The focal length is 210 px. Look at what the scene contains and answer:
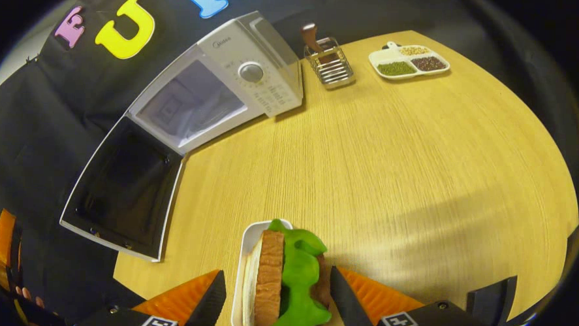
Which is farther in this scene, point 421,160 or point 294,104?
point 294,104

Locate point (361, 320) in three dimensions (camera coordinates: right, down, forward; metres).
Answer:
(0.040, 0.089, 0.074)

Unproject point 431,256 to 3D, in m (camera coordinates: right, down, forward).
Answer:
(0.147, 0.100, 0.157)

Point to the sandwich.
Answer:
[283,286]

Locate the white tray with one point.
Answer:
(241,273)

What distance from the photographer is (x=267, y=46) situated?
0.327m

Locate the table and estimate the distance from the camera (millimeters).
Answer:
(410, 162), 235 millimeters

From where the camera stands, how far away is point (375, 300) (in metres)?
0.086

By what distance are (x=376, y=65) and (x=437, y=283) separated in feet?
1.454

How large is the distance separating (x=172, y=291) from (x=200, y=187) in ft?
1.157

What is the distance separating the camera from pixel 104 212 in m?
0.263

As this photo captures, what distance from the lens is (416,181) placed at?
217 mm

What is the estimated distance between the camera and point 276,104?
1.287 ft

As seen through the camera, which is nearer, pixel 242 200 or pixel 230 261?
pixel 230 261

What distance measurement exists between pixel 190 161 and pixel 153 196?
0.523 ft

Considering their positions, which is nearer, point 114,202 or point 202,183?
point 114,202

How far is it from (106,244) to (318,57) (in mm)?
554

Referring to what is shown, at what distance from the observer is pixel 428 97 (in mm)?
281

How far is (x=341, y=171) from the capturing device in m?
0.279

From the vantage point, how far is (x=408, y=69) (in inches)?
12.85
